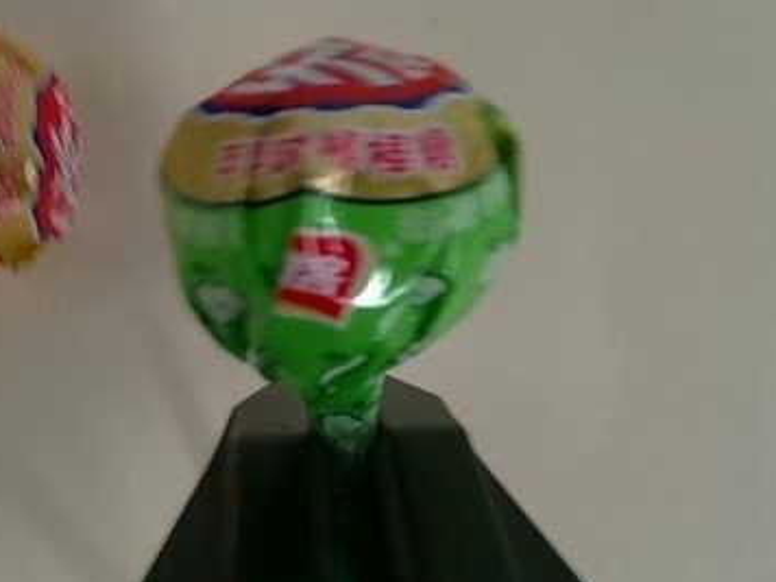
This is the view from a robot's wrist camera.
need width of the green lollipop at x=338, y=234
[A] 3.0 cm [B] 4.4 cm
A

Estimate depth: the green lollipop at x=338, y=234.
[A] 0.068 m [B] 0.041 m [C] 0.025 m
A

